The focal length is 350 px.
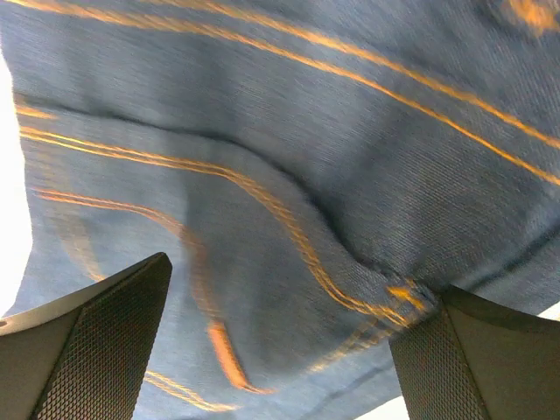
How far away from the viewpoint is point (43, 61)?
116 millimetres

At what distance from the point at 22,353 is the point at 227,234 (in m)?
0.082

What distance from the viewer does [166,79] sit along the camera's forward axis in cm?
11.4

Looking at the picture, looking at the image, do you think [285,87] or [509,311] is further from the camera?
[285,87]

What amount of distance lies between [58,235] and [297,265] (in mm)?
108

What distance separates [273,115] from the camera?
0.371 feet

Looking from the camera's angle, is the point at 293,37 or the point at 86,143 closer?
the point at 293,37

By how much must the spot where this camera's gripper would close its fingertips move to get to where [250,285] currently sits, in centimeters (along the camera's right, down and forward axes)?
(-0.8, 1.2, 0.1)

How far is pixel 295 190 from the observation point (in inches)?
4.93

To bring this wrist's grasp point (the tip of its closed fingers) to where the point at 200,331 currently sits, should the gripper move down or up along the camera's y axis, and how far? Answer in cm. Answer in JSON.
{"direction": "down", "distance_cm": 4.0}

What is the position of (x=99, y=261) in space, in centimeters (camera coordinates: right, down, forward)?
(-8.3, 2.2, 15.6)

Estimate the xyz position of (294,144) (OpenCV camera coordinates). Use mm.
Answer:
(4, -23, 117)

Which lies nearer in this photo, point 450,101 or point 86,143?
point 450,101

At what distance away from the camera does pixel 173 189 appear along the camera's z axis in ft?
0.436

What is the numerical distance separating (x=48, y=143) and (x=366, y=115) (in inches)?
4.65

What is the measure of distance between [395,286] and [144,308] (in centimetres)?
8.7

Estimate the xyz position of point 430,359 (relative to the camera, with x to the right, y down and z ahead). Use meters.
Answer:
(0.039, 0.039, 0.091)

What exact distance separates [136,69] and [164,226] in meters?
0.061

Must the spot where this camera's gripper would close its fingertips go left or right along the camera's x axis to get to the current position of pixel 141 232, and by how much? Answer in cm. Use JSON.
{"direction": "left", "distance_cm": 5.5}

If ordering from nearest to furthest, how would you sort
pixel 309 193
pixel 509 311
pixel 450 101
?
pixel 509 311 → pixel 450 101 → pixel 309 193

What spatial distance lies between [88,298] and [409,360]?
0.313 feet

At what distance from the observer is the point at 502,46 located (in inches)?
3.58

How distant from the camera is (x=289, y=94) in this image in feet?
0.360

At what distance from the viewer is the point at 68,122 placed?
0.126 m

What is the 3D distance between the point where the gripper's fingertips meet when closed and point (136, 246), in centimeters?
5.8

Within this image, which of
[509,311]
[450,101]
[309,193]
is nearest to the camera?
[509,311]

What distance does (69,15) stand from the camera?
10.8cm
